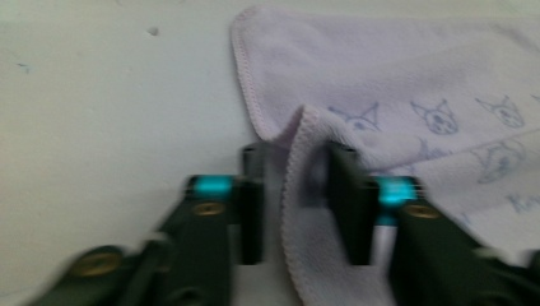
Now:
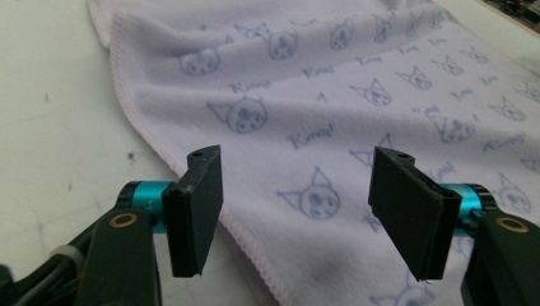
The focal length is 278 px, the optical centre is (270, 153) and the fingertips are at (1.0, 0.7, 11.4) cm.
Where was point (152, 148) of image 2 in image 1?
out of view
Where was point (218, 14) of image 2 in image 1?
[395, 87]
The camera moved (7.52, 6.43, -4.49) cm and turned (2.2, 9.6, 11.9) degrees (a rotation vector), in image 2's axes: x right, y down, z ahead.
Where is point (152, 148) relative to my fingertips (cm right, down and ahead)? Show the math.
Same point in image 1: out of view, so can't triangulate
Estimated depth ≈ 13.6 cm
Right of the camera = (x - centre x) · depth / focal length = (152 - 270) · 13.6 / 278 = -5.8 cm
Down from the camera = (y - centre y) · depth / focal length = (148 - 153) · 13.6 / 278 = -0.2 cm
From the fingertips = (right, down, depth) - fingertips = (-5.8, -0.2, 13.6) - (1.0, 0.7, 11.4) = (-6.8, -0.9, 2.2) cm
Between the fingers? no
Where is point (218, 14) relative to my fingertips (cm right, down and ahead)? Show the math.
Same point in image 1: (395, 87)
Lens distortion: small
With the camera's turn undone = (395, 87) rotated by (-2.2, -9.6, -11.9) degrees = (328, 83)
Disparity in x = 328 - 218 = 110 px
Pixels from centre = 328 - 270 = 58 px
Depth = (focal length · move right - pixels from centre · move ahead) / disparity = (278 · 7.52 - 58 · (-4.49)) / 110 = (2090.56 - (-260.42)) / 110 = 2350.98 / 110 = 21.4 cm
Right of the camera = (x - centre x) · depth / focal length = (218 - 270) · 21.4 / 278 = -4.0 cm
Down from the camera = (y - centre y) · depth / focal length = (14 - 153) · 21.4 / 278 = -10.7 cm
From the fingertips = (right, down, depth) - fingertips = (-4.0, -10.7, 21.4) - (1.0, 0.7, 11.4) = (-5.0, -11.4, 10.0) cm
Between the fingers? no
